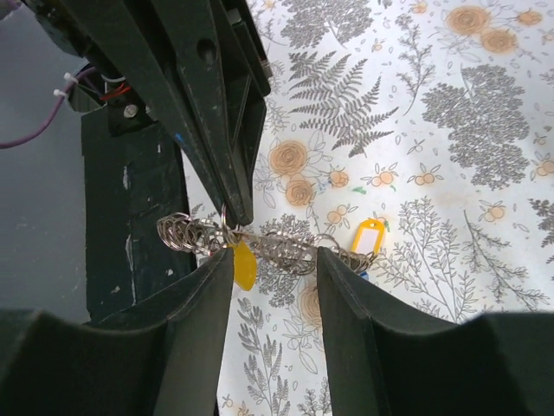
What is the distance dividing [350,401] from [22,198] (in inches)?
19.13

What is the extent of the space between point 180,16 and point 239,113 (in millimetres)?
52

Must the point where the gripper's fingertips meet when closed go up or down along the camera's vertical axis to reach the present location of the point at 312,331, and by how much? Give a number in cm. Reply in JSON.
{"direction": "down", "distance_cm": 8.1}

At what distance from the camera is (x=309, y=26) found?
402 mm

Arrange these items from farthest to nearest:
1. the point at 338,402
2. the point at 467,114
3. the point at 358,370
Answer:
the point at 467,114 > the point at 338,402 > the point at 358,370

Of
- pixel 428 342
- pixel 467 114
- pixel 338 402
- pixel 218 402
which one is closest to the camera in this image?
pixel 428 342

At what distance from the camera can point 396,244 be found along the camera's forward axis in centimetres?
29.2

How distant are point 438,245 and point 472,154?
91mm

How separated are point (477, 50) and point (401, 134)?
120 mm

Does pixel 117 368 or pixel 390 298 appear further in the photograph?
pixel 390 298

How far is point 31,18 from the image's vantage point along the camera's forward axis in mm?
558

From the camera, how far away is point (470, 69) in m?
0.332

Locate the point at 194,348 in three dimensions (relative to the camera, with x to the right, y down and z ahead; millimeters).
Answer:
(-20, 33, 81)

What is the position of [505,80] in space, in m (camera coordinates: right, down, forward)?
(0.217, -0.125, 0.319)

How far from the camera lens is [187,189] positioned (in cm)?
36.4

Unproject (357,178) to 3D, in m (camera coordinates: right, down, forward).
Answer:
(0.075, -0.031, 0.321)

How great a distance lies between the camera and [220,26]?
0.154 metres

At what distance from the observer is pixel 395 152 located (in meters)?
0.321

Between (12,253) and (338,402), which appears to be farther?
(12,253)

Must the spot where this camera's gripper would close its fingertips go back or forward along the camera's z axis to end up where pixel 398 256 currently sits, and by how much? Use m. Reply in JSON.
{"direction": "forward", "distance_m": 0.139}

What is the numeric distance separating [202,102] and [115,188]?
0.941 feet

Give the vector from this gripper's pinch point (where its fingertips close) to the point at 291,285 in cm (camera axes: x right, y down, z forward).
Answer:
(1.4, 4.6, 15.3)

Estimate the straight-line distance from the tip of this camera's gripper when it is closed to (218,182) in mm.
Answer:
44

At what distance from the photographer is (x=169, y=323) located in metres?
0.068

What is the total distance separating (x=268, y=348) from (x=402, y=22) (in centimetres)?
36.5

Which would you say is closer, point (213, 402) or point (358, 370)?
point (358, 370)

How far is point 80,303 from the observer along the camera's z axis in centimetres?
34.9
